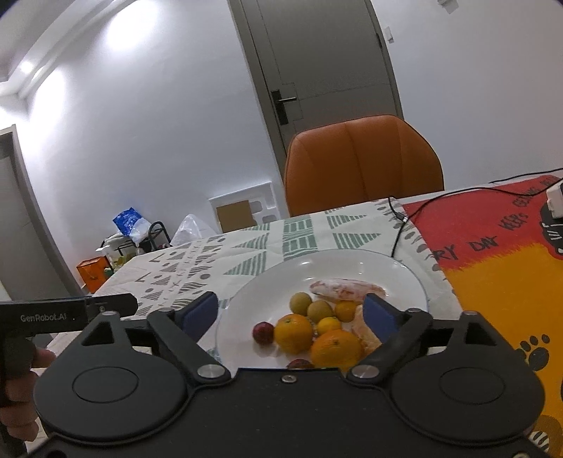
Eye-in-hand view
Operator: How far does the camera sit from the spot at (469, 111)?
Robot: Around 78.2 centimetres
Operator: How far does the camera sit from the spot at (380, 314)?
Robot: Around 10.8 centimetres
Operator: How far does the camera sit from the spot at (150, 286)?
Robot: Around 45.5 centimetres
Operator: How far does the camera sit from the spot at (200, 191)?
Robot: Around 181.6 centimetres
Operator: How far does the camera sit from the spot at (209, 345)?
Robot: Around 27.8 centimetres
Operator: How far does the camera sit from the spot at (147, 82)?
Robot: Around 146.9 centimetres
